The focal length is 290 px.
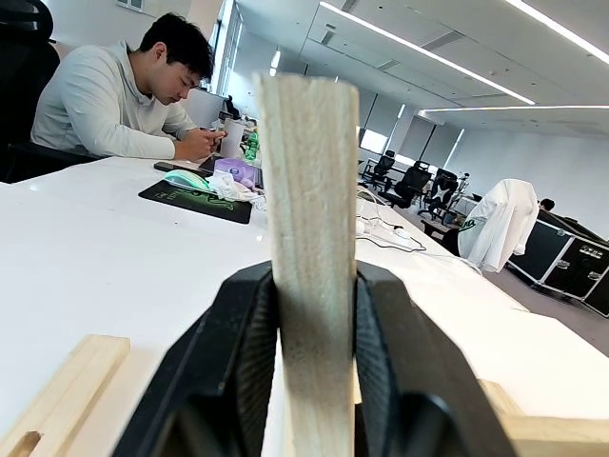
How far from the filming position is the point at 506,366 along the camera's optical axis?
0.48 m

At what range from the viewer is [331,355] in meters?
0.09

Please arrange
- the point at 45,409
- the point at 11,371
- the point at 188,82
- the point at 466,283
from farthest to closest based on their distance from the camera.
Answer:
the point at 188,82, the point at 466,283, the point at 11,371, the point at 45,409

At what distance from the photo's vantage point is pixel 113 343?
10.04 inches

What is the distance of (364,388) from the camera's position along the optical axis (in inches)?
2.76

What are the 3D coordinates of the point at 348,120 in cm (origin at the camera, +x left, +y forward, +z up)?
(-0.9, 6.9, 3.1)

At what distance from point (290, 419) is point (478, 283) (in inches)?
35.96

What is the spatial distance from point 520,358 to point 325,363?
1.952ft

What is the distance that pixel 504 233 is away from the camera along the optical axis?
74.63 inches

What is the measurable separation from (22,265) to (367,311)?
43.5 centimetres

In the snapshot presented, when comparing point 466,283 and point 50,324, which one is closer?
point 50,324

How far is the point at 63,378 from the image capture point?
21.3cm

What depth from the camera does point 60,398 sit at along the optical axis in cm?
20.1

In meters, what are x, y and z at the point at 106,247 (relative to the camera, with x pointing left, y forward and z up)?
(0.296, 0.417, 0.004)

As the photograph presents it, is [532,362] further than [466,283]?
No

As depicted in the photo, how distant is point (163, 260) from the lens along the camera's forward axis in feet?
1.42

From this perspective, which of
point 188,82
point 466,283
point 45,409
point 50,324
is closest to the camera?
point 45,409

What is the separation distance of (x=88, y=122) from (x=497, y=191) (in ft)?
7.04

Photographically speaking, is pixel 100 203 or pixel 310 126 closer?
pixel 310 126

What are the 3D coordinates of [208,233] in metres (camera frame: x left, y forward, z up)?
(0.203, 0.572, 0.032)

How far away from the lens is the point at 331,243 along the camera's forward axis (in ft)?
0.25

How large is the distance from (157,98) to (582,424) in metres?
1.33

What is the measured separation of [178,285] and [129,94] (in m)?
0.95
